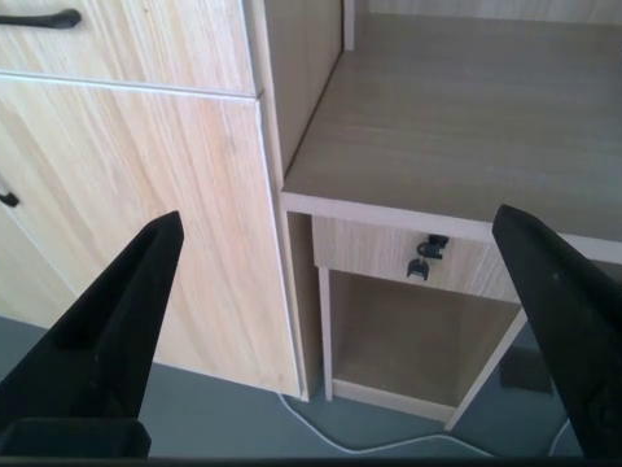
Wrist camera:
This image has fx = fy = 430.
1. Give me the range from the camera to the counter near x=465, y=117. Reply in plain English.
Estimated at 53.5 centimeters.
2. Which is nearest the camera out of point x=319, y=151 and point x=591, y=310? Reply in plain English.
Point x=591, y=310 sits closer.
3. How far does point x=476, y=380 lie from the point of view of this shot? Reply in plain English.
74.6 centimeters.
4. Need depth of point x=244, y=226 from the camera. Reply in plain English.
Maybe 52.0 centimeters.
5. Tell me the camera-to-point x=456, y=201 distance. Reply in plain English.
About 44.3 centimeters.
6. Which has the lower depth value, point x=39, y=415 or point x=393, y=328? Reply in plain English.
Point x=39, y=415, I think.
